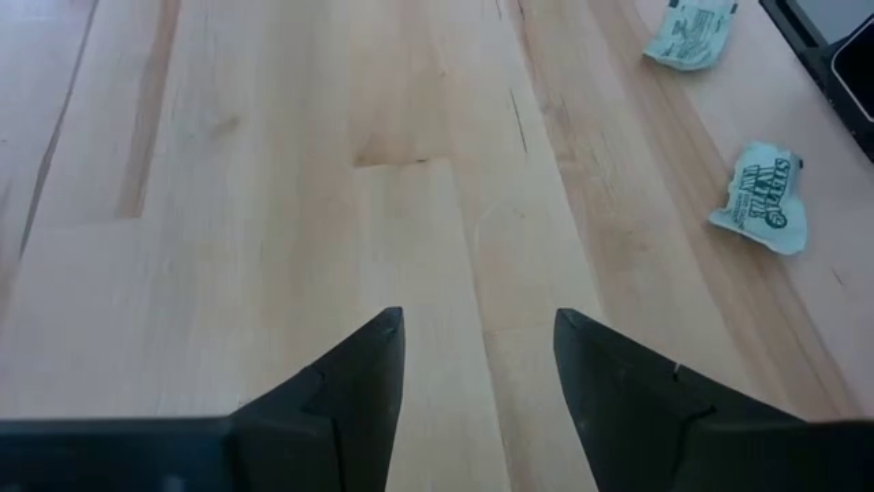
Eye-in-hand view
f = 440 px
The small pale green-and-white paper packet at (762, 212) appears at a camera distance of 17.5 centimeters.
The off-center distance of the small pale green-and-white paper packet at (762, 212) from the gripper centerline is 11.8 centimeters to the right.
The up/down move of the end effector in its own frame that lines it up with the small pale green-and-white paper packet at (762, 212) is 1.0 centimeters up.
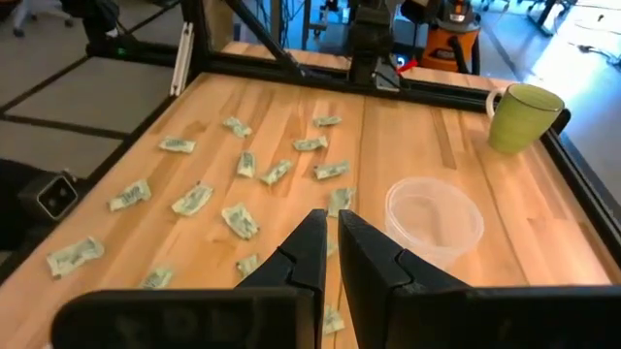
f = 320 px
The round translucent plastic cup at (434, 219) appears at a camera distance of 44.6 centimeters.
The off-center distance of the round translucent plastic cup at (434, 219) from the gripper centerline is 16.7 centimeters to the right.
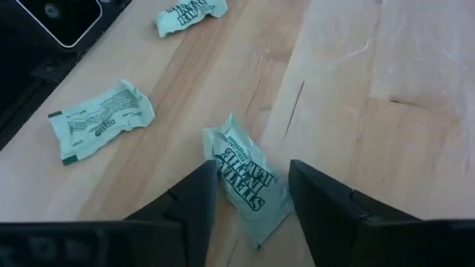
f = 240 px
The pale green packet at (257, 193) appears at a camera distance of 10.4 centimeters.
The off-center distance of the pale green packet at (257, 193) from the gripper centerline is 0.1 centimeters to the left.
